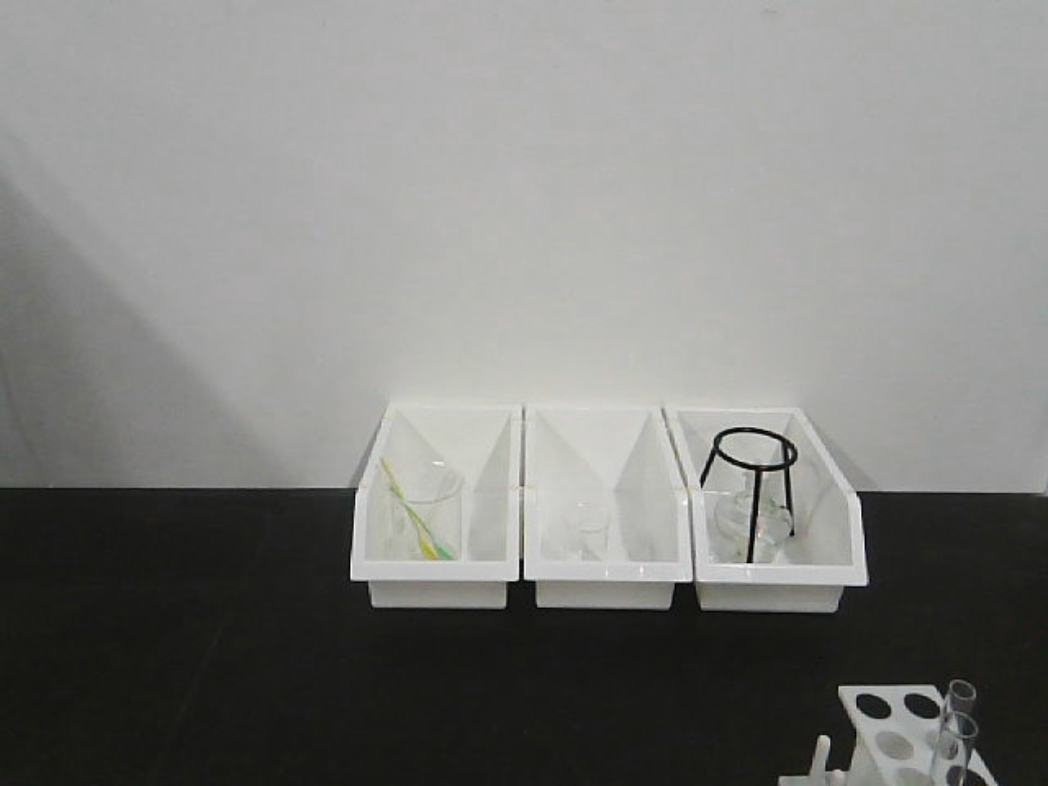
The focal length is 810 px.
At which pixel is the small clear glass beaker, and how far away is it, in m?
(583, 533), 0.867 m
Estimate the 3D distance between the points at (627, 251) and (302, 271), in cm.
34.6
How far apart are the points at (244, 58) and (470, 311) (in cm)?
33.2
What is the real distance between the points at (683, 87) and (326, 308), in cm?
43.1
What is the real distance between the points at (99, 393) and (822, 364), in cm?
82.4
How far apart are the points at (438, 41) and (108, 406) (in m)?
0.553
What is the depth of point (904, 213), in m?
0.835
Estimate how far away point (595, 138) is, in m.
0.802
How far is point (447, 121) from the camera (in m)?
0.794
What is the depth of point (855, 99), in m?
0.786
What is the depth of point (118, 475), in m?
0.963
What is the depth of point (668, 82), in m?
0.783
